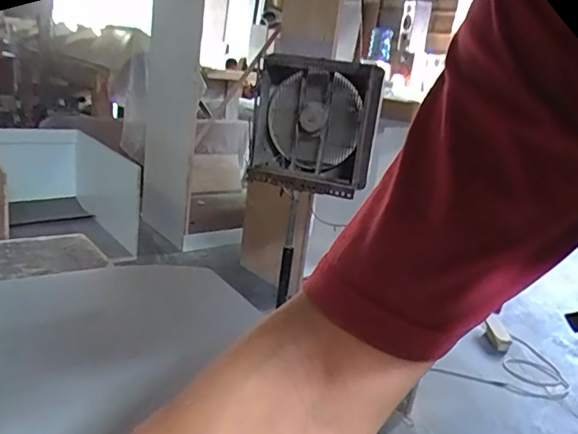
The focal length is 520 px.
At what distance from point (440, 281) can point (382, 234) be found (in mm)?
33

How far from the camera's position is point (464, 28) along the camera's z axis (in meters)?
0.255

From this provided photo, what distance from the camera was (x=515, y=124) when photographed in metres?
0.227

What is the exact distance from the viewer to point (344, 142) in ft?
5.333

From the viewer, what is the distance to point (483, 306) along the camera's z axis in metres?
0.241

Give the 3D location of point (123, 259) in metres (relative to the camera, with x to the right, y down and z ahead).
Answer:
(-0.844, 0.219, 2.648)

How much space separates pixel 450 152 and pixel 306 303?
102 millimetres

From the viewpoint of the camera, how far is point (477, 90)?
0.237 metres

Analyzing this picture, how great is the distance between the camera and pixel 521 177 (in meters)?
0.228

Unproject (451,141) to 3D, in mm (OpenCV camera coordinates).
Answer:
(74, -35, 237)

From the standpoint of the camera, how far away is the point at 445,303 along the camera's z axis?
23.1 centimetres

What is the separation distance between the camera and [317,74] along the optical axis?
154.2 centimetres

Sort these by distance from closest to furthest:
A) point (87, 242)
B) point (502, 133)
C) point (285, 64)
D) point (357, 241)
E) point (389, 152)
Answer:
point (502, 133) → point (357, 241) → point (87, 242) → point (285, 64) → point (389, 152)

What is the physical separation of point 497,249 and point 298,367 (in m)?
0.107

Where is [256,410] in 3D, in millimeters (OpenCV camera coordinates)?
(-15, 89, 239)

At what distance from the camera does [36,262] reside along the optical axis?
73.3 cm

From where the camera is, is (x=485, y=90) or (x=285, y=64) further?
(x=285, y=64)

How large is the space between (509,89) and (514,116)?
0.012 metres

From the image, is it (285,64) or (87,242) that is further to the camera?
(285,64)

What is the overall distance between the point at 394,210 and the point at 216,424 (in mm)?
127

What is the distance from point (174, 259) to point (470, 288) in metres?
2.583

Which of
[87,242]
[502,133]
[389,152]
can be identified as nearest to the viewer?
[502,133]

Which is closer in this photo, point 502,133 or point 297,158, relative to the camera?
point 502,133
